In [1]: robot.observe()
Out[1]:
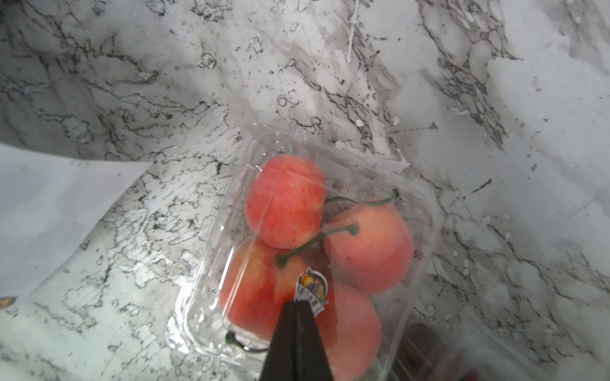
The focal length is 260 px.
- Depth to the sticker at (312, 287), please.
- 11.5 cm
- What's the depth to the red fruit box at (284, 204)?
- 11.4 cm
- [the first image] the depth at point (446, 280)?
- 17.3 cm
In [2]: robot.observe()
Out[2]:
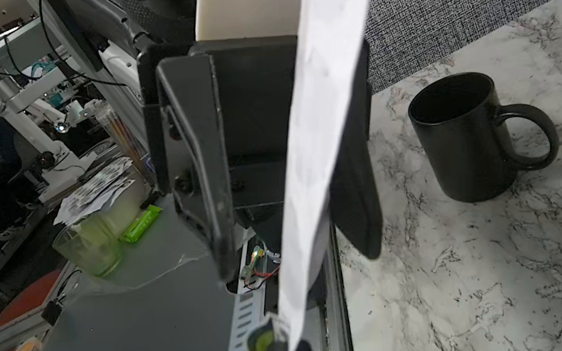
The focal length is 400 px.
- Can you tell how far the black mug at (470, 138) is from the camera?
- 38.1 cm
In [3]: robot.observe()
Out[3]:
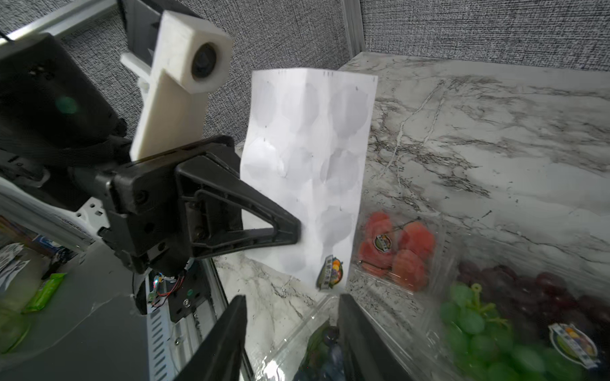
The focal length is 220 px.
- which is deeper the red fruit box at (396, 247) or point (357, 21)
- point (357, 21)
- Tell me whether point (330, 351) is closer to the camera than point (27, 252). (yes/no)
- yes
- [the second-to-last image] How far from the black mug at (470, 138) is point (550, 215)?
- 9.5 cm
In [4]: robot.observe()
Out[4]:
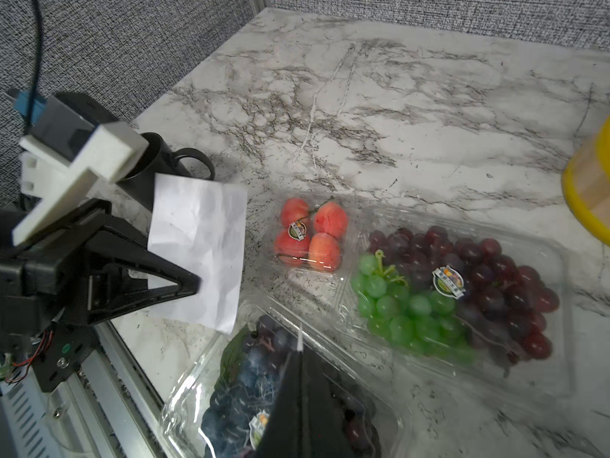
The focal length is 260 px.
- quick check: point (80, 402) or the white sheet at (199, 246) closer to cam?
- the white sheet at (199, 246)
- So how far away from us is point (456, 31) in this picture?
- 49.2 cm
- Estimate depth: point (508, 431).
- 22.0 cm
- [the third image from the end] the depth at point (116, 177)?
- 84.9 cm
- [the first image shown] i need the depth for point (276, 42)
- 14.5 cm
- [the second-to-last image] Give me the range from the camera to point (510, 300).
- 21.2 cm
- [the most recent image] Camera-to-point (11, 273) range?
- 13.7 cm
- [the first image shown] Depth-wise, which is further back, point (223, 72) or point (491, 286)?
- point (491, 286)
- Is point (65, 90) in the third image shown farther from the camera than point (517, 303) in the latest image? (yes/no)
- no
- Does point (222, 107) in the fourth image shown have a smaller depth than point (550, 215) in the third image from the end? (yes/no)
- no
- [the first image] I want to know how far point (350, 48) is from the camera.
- 15.2 cm
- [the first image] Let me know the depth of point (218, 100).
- 14.1 cm
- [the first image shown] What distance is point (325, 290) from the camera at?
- 11.7 cm
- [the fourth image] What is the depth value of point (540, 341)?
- 19.5 cm
